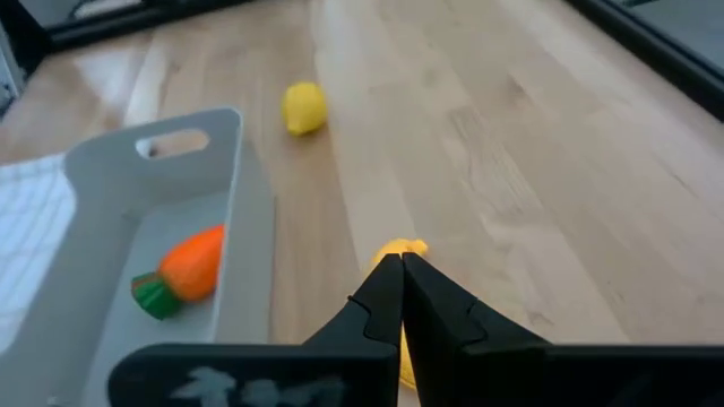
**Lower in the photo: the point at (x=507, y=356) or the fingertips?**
the point at (x=507, y=356)

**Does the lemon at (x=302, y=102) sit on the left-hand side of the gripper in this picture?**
yes

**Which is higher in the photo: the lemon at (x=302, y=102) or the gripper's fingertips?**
the lemon at (x=302, y=102)

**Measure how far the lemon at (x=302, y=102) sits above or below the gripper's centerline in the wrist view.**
2.8 cm up

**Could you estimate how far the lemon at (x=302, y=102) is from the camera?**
approximately 32.8 cm

